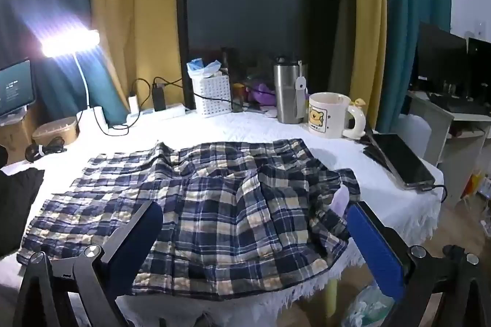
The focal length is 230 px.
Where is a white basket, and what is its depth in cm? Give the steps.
Position in the image: (215, 86)
Endpoints: (210, 77), (214, 115)
Apparent size = √((214 − 210)² + (115 − 77)²) = 38 px
True size ≈ 10.8 cm
Depth = focal length × true size / apparent size = 230 × 10.8 / 38 = 65.4 cm
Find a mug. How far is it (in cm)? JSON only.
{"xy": [329, 108], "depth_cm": 45.1}
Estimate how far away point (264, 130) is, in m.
0.536
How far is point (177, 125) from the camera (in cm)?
59.6
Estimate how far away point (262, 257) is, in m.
0.210
